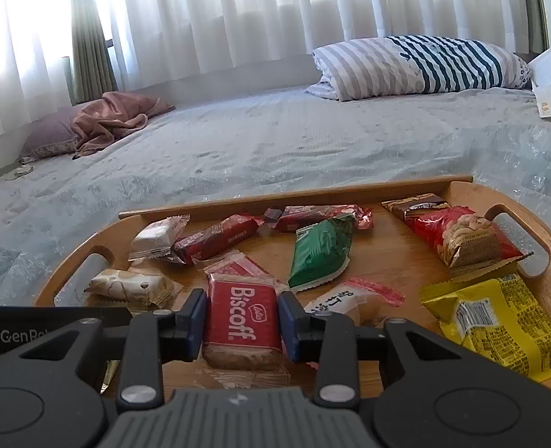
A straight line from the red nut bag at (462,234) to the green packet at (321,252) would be 96 mm long.
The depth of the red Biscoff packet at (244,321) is 127 mm.
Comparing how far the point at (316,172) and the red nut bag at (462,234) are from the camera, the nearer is the red nut bag at (462,234).
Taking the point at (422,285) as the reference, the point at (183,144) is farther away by 533 mm.
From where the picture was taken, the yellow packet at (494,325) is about 148 mm away.
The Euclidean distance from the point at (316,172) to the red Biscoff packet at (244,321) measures 317 mm.
